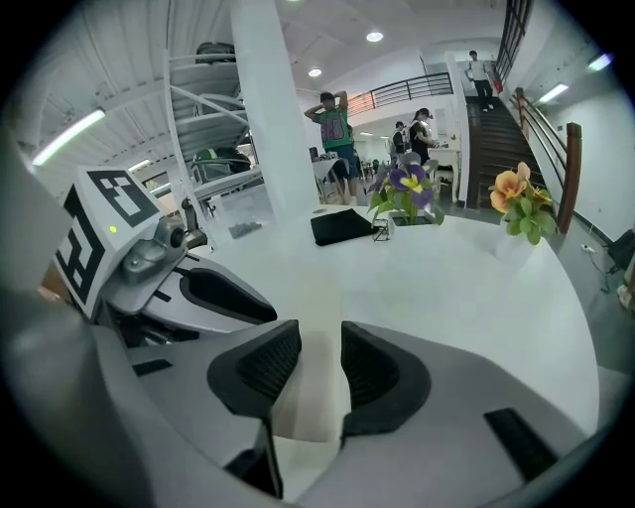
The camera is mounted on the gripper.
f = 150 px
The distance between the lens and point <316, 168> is 144 centimeters.
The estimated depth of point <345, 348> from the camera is 9 centimeters.
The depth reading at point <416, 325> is 13 centimeters.
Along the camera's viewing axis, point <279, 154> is 75 centimeters out.
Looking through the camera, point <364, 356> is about 7 centimeters away.
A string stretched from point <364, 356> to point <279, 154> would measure 94 centimeters.
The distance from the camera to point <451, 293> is 15 centimeters.
